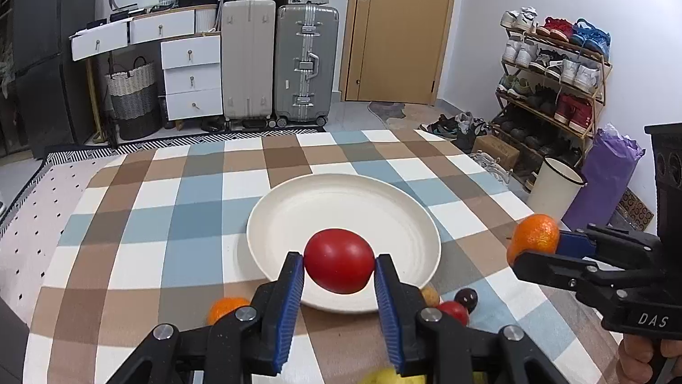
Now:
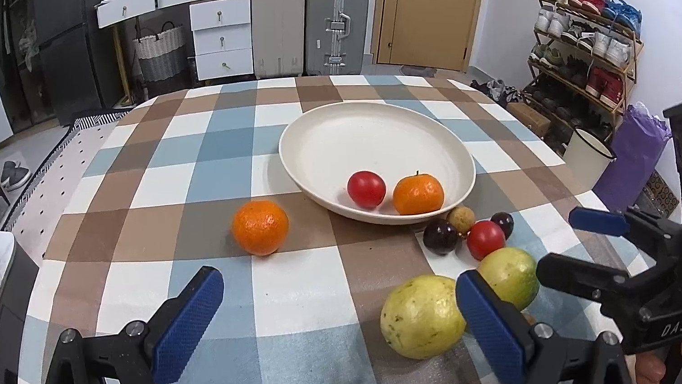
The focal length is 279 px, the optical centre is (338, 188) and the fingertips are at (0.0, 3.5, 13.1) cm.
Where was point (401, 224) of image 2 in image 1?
[366, 312]
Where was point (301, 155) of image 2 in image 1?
[269, 239]
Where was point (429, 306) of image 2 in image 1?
out of view
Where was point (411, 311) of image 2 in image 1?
out of view
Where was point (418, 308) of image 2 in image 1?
out of view
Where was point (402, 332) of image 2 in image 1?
out of view
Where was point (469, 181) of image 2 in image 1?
[434, 258]
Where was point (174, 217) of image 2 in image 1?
[152, 302]
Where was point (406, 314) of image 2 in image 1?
out of view
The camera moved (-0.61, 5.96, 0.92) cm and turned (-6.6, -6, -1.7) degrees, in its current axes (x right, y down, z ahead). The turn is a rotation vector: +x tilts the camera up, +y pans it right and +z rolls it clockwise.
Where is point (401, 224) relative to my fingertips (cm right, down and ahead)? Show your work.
Match in image 1: (366, 312)
Lens distortion: too large to triangulate
Depth ≈ 25.0 cm
Right of the camera ≈ 5.8 cm
Down from the camera ≈ 3.3 cm
From the fingertips = (right, down, depth) − fingertips = (5.8, 3.3, 25.0) − (0.0, 3.5, 13.1) = (5.8, -0.2, 11.9) cm
If I closed now, would that point be between the fingertips? no
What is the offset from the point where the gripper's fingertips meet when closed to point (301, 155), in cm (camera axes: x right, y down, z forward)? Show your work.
Match in image 1: (269, 239)
Lens distortion: small
Without the rotation = (269, 239) rotated by (6.6, 6, 1.7) degrees = (299, 204)
Disparity in y = 204 − 155 = 49 px
Pixels from centre = 204 − 188 = 16 px
Depth = (focal length × move down − pixels from centre × move ahead) ÷ disparity = (279 × 5.96 − 16 × 0.92) ÷ 49 = (1662.84 − 14.72) ÷ 49 = 1648.12 ÷ 49 = 33.6 cm
Right of the camera = (x − centre x) × depth ÷ focal length = (301 − 338) × 33.6 ÷ 279 = -4.5 cm
Down from the camera = (y − centre y) × depth ÷ focal length = (155 − 188) × 33.6 ÷ 279 = -4.0 cm
From the fingertips = (right, down, depth) − fingertips = (-4.5, -4.0, 33.6) − (0.0, 3.5, 13.1) = (-4.5, -7.5, 20.5) cm
If I closed now, would that point be between the fingertips? no
